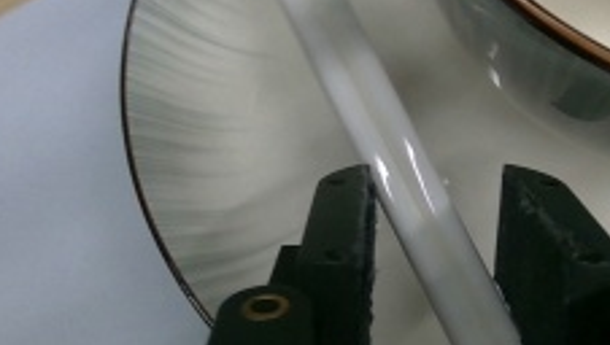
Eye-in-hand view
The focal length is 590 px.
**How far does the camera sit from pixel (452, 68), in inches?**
5.7 inches

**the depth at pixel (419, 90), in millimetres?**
144 millimetres

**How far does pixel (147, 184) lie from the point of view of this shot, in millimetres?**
121 millimetres

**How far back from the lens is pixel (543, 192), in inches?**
3.4 inches

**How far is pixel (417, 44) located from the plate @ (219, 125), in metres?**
0.053 metres

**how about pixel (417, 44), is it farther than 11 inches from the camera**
nope

